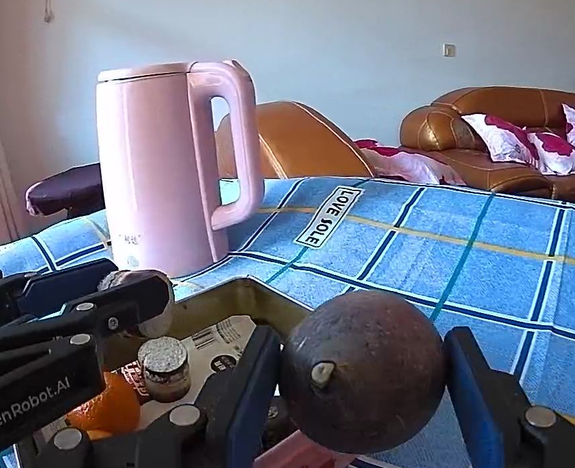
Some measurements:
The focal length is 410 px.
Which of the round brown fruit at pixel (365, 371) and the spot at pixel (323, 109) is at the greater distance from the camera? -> the spot at pixel (323, 109)
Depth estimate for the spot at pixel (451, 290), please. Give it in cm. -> 31.7 centimeters
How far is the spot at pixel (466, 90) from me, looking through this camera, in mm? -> 2410 millimeters
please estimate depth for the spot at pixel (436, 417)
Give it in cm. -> 21.3 centimeters
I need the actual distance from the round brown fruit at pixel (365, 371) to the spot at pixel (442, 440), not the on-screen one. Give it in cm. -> 14.8 centimeters
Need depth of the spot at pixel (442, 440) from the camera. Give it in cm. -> 19.6 centimeters
